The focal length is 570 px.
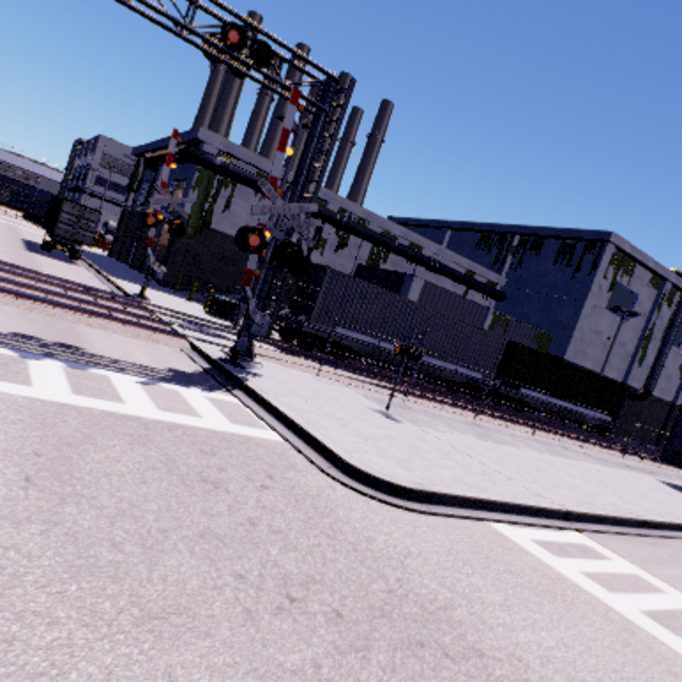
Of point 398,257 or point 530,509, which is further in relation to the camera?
point 398,257

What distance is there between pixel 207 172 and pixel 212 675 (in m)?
38.4

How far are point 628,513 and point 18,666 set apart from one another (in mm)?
14135

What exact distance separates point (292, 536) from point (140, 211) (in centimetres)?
5061

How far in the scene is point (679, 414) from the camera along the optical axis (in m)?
25.1

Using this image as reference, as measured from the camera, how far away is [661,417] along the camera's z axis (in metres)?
57.3

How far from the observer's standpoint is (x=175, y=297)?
1318 inches

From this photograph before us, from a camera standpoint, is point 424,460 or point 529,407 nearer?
point 424,460

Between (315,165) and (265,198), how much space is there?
10.5ft

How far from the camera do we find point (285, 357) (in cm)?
2155

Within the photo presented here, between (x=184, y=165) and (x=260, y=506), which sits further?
(x=184, y=165)

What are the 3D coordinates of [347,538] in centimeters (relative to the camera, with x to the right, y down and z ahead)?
(9, 252, 706)

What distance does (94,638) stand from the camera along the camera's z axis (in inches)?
151

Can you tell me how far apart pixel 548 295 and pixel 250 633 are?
49.7 m

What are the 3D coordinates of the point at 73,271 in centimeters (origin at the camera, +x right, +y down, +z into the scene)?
(-1419, -362, 3078)

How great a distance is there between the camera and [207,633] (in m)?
4.28

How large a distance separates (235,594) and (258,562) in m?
0.72

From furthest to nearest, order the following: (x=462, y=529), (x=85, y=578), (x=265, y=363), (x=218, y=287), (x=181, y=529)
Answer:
(x=218, y=287) > (x=265, y=363) > (x=462, y=529) > (x=181, y=529) > (x=85, y=578)

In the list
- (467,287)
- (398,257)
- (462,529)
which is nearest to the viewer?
(462,529)

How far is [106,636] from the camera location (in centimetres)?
389

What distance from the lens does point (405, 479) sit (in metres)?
9.84

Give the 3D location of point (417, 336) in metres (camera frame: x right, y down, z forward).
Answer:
(2.39, -0.09, 17.33)

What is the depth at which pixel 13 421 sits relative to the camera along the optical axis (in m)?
7.24
